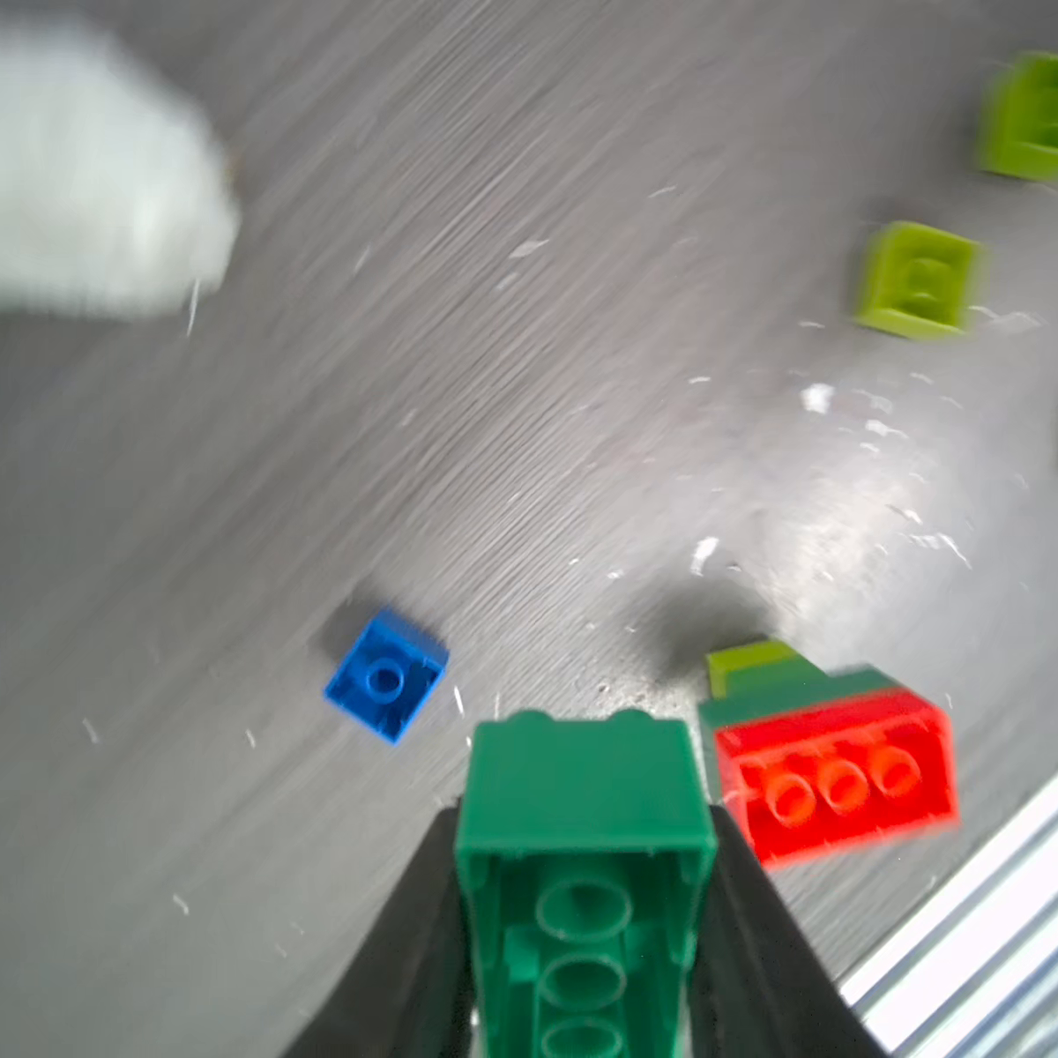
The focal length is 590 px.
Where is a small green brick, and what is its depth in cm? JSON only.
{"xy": [923, 262], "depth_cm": 22.0}
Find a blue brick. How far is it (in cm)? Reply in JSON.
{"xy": [389, 674], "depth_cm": 21.6}
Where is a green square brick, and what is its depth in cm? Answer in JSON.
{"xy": [1053, 97], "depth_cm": 22.1}
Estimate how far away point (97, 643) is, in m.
0.22
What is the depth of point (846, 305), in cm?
23.8
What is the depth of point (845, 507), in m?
0.24
